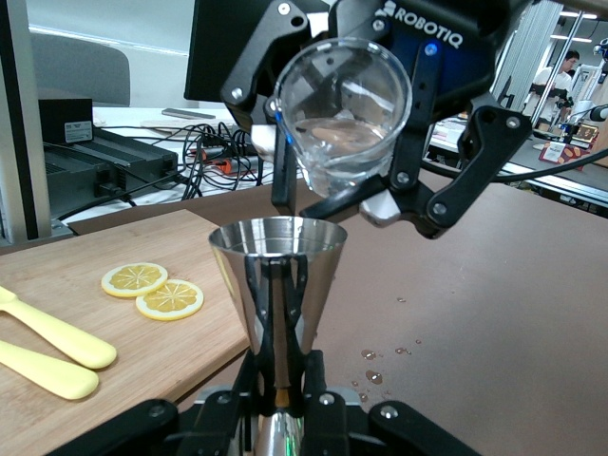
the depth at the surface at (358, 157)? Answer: The estimated depth of the surface at (358, 157) from the camera is 15.7 cm.
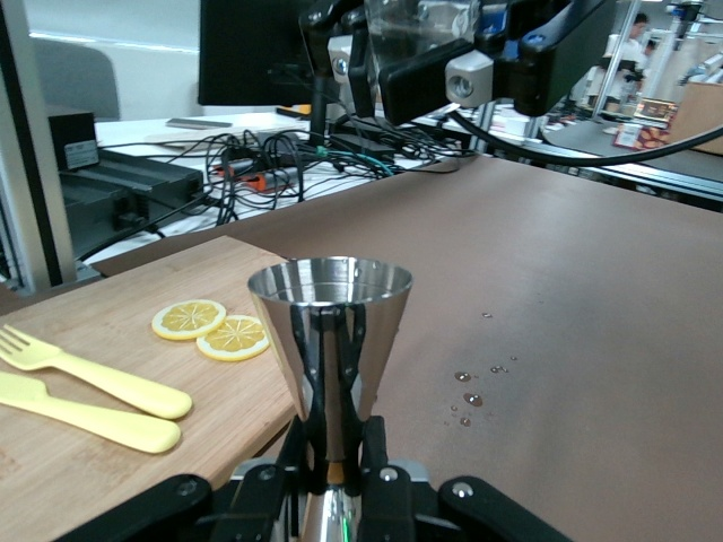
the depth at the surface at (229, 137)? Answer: The estimated depth of the surface at (229, 137) from the camera is 83.9 cm.
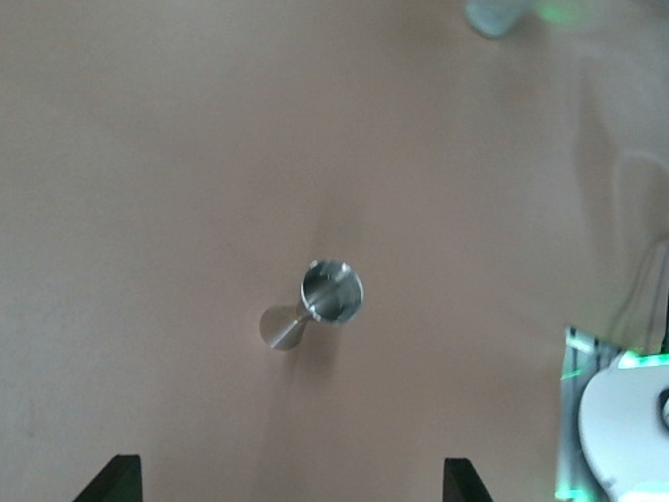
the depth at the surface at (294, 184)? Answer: The estimated depth of the surface at (294, 184) from the camera is 52.3 cm.
